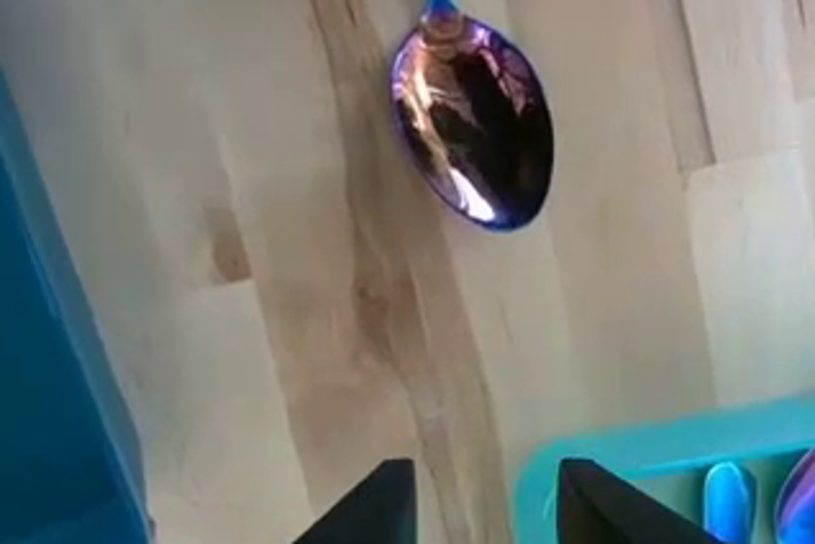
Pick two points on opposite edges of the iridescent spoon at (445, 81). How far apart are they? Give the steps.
Actual size ≈ 3.6 cm
Opposite edges: (395, 114), (507, 42)
Apparent size = √((507 - 395)² + (114 - 42)²) = 133 px
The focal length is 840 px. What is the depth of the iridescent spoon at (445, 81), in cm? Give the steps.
Distance = focal length × actual size / apparent size = 840 × 3.6 / 133 = 22.7 cm
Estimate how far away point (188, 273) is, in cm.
22.8
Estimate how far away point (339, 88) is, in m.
0.231
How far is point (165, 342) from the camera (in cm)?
22.9
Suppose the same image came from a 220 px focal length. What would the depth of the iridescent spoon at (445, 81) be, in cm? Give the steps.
Distance = focal length × actual size / apparent size = 220 × 3.6 / 133 = 6.0 cm
